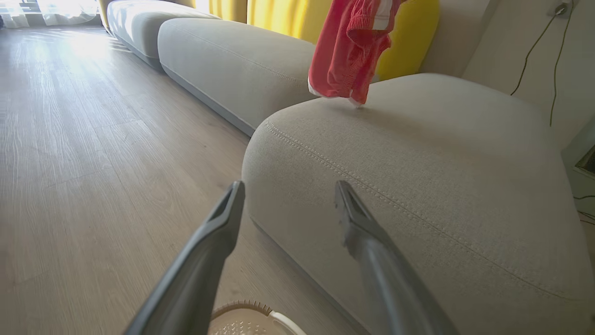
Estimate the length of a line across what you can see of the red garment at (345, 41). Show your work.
Physical size ≈ 11.2 cm
Endpoints: (320, 33), (381, 54)
Size in the image = √((381 - 320)² + (54 - 33)²) = 65 px
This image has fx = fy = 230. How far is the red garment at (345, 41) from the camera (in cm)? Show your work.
Depth = focal length × physical size / size in the image = 230 × 11.2 / 65 = 39.6 cm
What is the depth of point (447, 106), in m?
0.56
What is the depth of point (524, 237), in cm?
26.8
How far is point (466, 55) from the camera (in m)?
1.07
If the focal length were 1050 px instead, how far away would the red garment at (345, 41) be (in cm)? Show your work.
Depth = focal length × physical size / size in the image = 1050 × 11.2 / 65 = 180.9 cm
